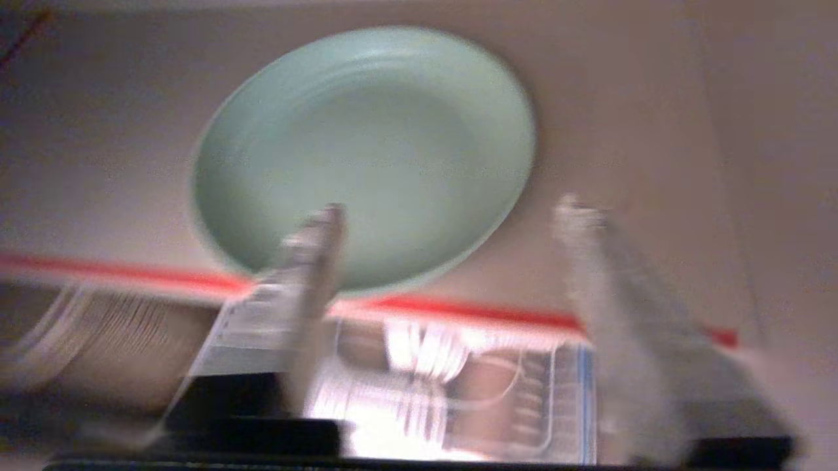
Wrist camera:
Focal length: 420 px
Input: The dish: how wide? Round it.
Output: 21 cm
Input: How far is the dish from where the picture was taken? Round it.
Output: 28 cm
